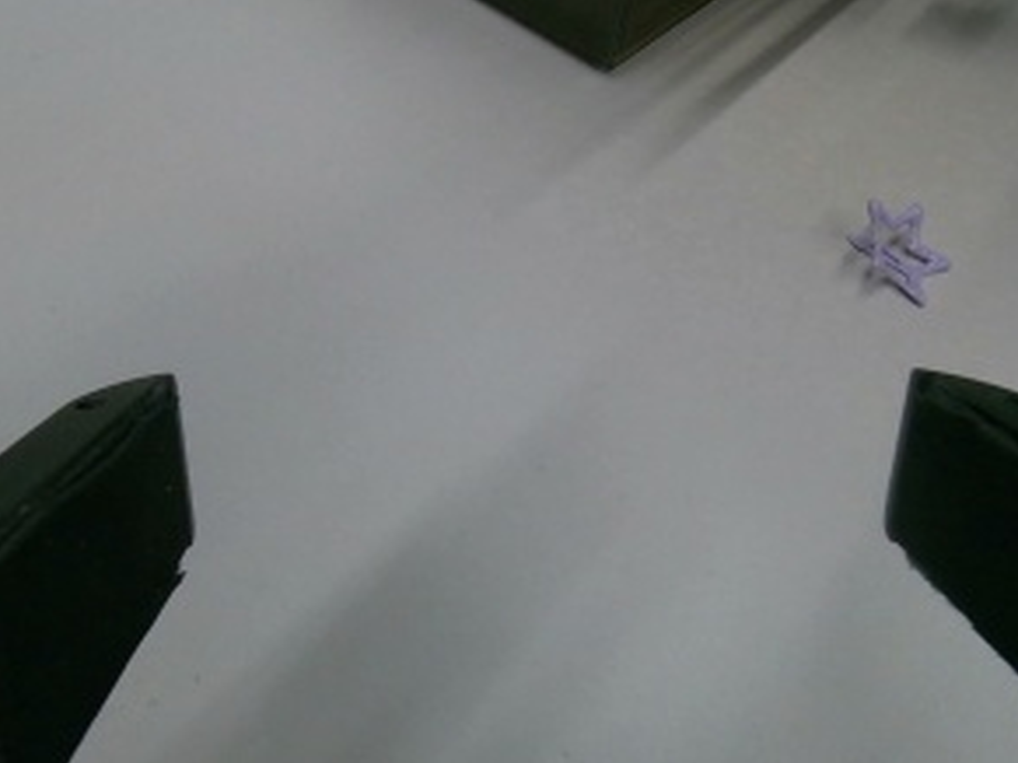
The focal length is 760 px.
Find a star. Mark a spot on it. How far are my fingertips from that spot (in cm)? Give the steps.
Where the fingertips would meet: pixel (523, 407), depth ~ 11.4 cm
Star: pixel (900, 253), depth ~ 20.3 cm
Ahead = object depth - fingertip depth = 20.3 - 11.4 = 8.9 cm
Right of the fingertips ~ 10.9 cm
Down from the fingertips ~ -3.5 cm
Straight-line distance = sqrt(ahead**2 + right**2 + down**2) = sqrt(8.9**2 + 10.9**2 + (-3.5)**2) = 14.5 cm
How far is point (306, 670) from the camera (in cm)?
13.7
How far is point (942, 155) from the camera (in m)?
0.227
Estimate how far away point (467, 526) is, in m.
0.154
